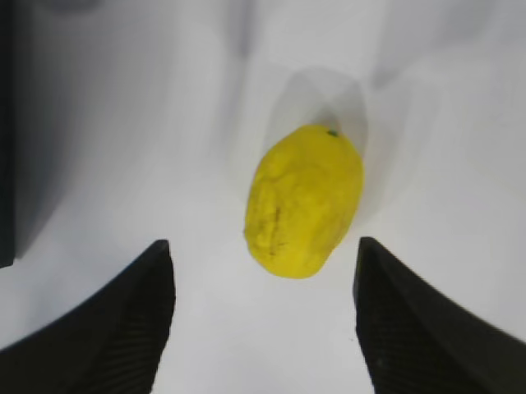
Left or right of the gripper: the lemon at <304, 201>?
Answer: right
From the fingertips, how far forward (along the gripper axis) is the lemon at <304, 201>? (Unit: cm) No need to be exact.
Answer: 4 cm
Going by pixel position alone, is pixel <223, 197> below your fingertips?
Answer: no
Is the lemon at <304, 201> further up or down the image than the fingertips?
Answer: up
